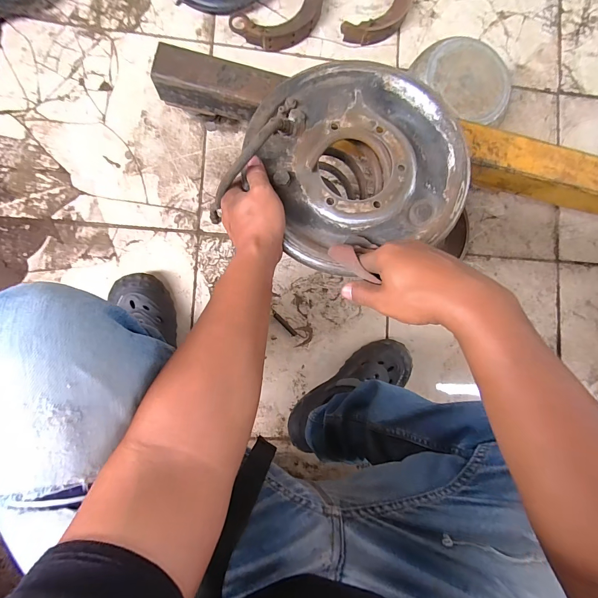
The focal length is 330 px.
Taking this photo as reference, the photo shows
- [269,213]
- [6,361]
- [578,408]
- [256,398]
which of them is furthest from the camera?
[269,213]

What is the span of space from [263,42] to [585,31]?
0.753 m

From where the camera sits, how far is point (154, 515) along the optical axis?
187mm

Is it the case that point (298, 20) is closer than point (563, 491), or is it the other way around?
point (563, 491)

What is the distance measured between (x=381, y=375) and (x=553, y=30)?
2.921 ft

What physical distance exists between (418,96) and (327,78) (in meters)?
0.115

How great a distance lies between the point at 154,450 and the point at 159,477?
1.7 centimetres

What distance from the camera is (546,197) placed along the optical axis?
2.033ft

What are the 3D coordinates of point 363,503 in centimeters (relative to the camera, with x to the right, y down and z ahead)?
(7.0, 22.3, 36.2)

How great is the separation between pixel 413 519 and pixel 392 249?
0.275 metres

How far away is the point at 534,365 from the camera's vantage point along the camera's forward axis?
0.222 m

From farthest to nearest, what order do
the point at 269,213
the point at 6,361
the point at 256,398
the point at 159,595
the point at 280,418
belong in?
the point at 280,418 → the point at 269,213 → the point at 256,398 → the point at 6,361 → the point at 159,595

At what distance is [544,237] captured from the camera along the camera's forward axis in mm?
765

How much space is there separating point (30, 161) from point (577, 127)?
1174 mm

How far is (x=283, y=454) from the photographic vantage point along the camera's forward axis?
0.663 metres

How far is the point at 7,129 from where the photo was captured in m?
0.635

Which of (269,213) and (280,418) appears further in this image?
(280,418)

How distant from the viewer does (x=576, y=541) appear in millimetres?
211

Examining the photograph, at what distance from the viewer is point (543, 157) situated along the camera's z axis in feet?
1.895

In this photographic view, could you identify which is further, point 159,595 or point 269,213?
point 269,213

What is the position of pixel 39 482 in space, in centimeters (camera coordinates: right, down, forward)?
(-15.8, 11.1, 20.2)

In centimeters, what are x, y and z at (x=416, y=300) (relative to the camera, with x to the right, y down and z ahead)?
(9.2, 0.1, 26.1)

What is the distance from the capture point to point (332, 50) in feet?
2.352
